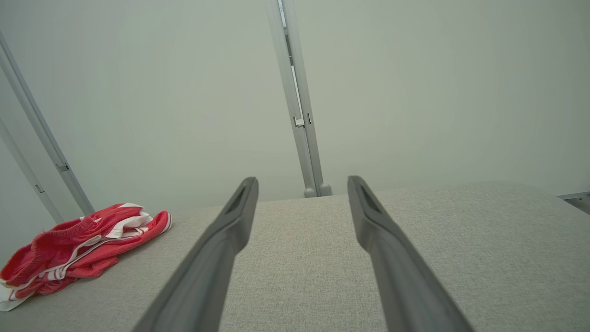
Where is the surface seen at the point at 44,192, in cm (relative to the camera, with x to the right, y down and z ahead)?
(-92.6, 10.5, 79.4)

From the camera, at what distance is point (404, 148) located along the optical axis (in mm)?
708

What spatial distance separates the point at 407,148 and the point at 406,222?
0.435 metres

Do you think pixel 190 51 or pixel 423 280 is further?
pixel 190 51

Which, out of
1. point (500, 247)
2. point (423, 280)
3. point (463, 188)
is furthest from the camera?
point (463, 188)

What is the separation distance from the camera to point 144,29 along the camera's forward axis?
2.205 ft

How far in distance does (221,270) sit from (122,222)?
1.535 ft

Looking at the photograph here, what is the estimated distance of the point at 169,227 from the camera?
1.525 feet

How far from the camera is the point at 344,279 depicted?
0.266 m

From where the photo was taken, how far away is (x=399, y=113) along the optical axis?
67.4 centimetres

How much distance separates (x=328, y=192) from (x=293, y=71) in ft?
1.332

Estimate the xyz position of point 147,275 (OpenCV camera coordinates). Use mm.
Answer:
(-227, 171, 342)

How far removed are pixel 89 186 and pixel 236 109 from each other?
2.388 feet

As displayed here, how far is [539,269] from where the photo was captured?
8.81 inches

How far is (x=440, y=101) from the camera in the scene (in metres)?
0.648

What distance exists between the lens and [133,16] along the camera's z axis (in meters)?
0.663

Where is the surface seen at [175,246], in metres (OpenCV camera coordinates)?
(-0.214, 0.145, 0.401)

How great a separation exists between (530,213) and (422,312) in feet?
1.274

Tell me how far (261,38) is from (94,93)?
618 mm

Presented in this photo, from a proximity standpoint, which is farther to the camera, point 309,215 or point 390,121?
point 390,121

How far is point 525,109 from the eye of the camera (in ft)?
2.040

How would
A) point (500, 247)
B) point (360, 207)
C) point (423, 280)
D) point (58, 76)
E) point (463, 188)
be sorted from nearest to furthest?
point (423, 280)
point (360, 207)
point (500, 247)
point (463, 188)
point (58, 76)

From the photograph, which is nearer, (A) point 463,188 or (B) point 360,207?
(B) point 360,207
